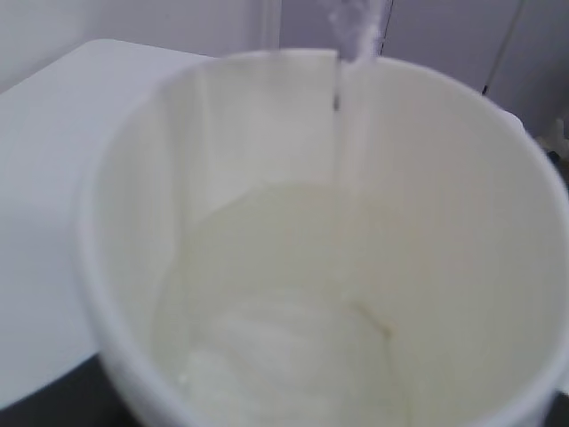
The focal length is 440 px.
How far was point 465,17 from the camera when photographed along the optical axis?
1.336 metres

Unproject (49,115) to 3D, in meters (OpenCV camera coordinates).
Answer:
(-0.258, -0.092, 0.484)

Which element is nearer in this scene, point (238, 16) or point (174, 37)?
point (174, 37)

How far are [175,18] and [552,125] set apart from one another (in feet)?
4.122

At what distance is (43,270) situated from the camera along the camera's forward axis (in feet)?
1.048

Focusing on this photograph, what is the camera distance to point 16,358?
0.267 meters

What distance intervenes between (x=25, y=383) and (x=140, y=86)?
0.390 meters

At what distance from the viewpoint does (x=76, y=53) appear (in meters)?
0.612

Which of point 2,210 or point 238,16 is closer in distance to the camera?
point 2,210

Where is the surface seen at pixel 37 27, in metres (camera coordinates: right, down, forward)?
(-0.305, -0.212, 0.546)

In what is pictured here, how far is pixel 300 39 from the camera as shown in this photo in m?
1.551

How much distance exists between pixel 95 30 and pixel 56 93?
0.183 metres

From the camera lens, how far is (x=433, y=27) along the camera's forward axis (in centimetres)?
138.3

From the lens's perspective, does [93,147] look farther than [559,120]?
No

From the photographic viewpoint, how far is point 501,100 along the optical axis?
58.08 inches

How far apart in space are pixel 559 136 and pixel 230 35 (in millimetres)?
1123

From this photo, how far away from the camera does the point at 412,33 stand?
1.416 m
